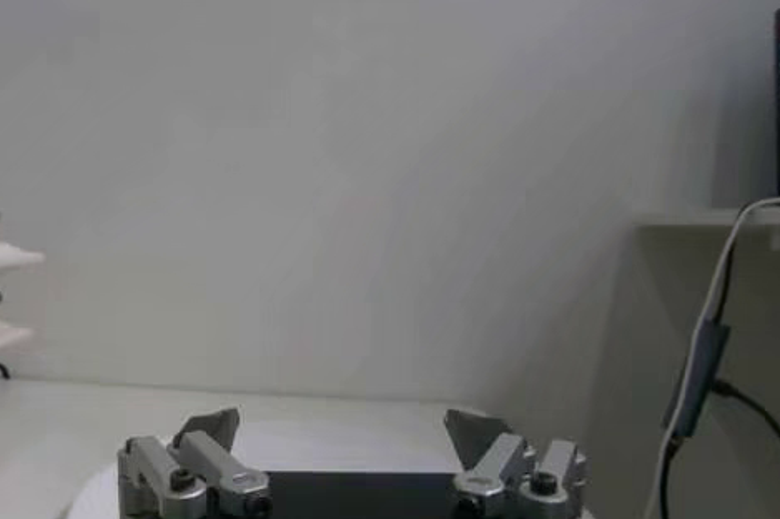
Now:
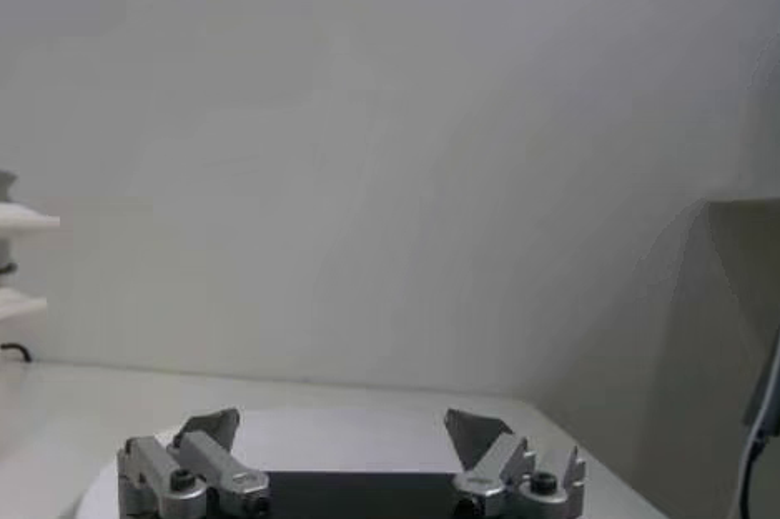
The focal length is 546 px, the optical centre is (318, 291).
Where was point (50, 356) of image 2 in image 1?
[28, 373]
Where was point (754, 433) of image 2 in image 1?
[668, 435]
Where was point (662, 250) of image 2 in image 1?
[599, 266]
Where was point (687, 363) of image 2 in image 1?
[622, 369]
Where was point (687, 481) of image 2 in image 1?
[624, 477]
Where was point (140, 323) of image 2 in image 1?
[113, 340]
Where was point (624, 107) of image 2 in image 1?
[563, 136]
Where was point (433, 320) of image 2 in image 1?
[391, 333]
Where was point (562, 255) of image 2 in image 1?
[509, 272]
